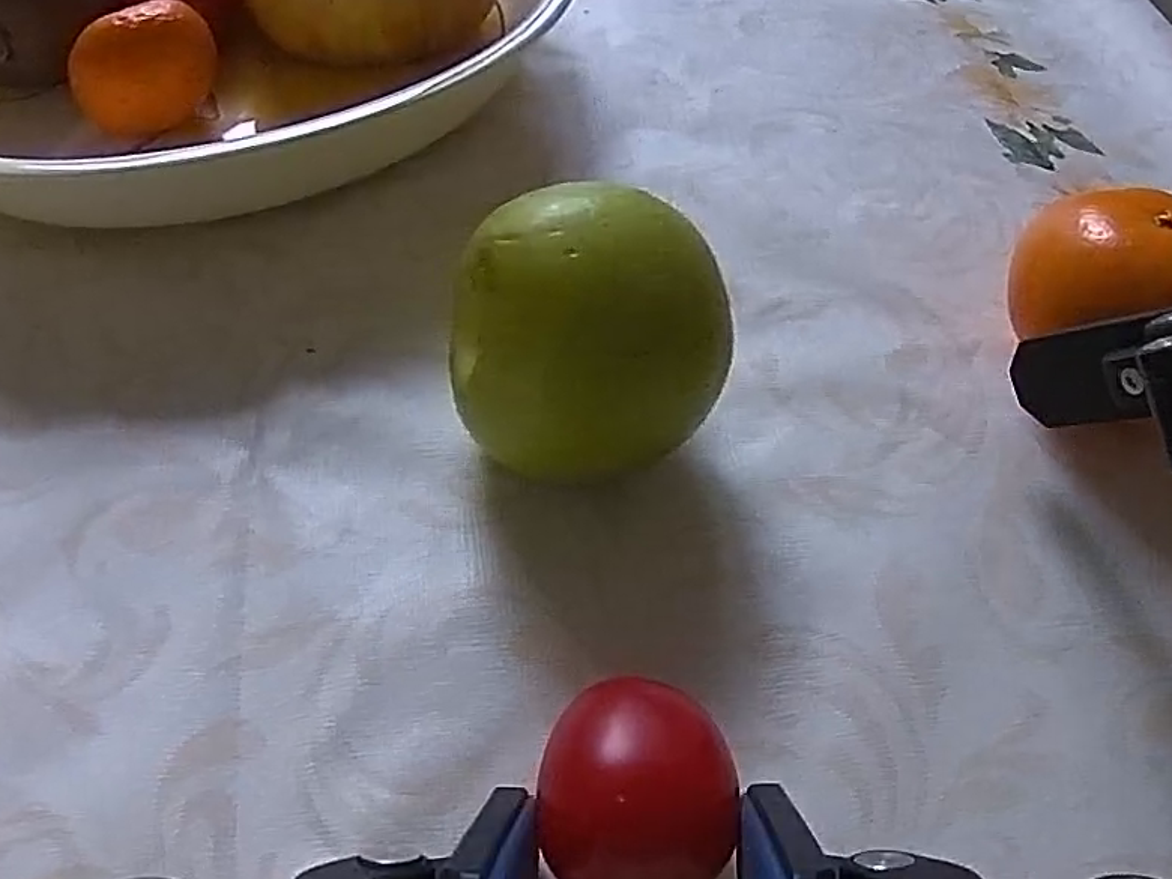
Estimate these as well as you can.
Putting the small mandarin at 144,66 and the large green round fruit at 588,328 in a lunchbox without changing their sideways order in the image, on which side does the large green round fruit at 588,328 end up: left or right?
right

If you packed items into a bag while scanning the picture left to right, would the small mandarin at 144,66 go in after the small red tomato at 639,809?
no

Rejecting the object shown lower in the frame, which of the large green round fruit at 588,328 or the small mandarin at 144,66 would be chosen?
the small mandarin

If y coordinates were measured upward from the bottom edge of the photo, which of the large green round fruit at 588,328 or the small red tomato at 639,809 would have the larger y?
the large green round fruit

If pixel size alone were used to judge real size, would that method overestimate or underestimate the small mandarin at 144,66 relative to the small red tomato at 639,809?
underestimate

